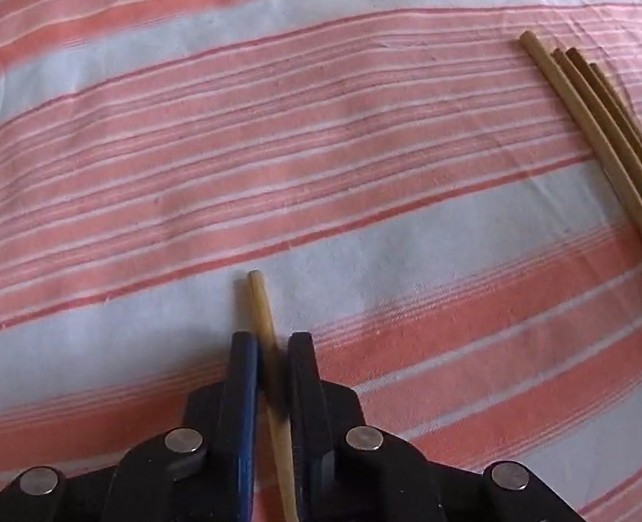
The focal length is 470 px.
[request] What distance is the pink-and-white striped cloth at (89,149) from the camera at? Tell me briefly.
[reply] The distance from the camera to the pink-and-white striped cloth at (89,149) is 142 millimetres.
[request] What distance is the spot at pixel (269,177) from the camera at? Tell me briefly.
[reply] The distance from the camera to the spot at pixel (269,177) is 144 millimetres.
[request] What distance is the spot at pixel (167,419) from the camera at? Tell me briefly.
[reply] The distance from the camera to the spot at pixel (167,419) is 118 millimetres.
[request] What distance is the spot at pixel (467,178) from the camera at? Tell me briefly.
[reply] The distance from the camera to the spot at pixel (467,178) is 149 millimetres.
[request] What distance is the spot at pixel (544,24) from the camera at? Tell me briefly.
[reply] The distance from the camera to the spot at pixel (544,24) is 184 millimetres.
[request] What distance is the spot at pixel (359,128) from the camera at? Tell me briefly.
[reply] The distance from the camera to the spot at pixel (359,128) is 153 millimetres.
